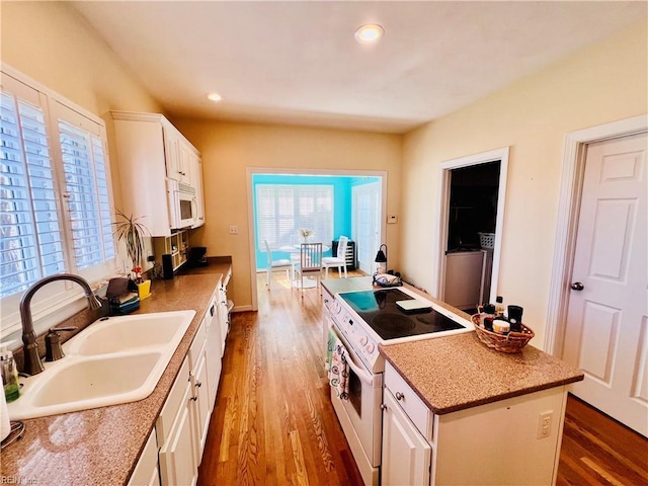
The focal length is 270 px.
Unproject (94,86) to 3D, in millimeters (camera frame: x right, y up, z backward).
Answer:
(-1456, 993, -1707)

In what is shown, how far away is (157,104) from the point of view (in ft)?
9.12

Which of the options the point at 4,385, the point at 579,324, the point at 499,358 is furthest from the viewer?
the point at 579,324

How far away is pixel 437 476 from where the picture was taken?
0.97 m

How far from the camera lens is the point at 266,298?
454cm

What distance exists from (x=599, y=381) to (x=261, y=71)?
3.46 m

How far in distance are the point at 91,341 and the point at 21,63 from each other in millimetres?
1314

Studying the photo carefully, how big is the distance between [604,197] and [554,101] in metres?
0.83

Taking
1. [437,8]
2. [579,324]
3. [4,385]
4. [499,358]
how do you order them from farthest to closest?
[579,324], [437,8], [499,358], [4,385]

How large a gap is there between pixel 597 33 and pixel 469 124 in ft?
3.93

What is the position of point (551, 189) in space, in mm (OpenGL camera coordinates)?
(1807, 423, -2137)

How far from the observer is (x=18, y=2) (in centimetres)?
116

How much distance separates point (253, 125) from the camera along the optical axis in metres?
3.46

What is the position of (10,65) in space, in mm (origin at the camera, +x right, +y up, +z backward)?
(-1268, 719, -1088)

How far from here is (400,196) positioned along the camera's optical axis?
4.17 m

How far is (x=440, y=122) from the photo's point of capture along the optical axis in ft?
10.8

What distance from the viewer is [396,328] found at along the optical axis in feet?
4.66

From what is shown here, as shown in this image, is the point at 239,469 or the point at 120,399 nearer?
the point at 120,399

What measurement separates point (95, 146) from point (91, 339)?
3.79ft

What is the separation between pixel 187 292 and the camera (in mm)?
2117

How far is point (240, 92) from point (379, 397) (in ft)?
8.90

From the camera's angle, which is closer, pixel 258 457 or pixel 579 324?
pixel 258 457

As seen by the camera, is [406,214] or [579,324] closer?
[579,324]
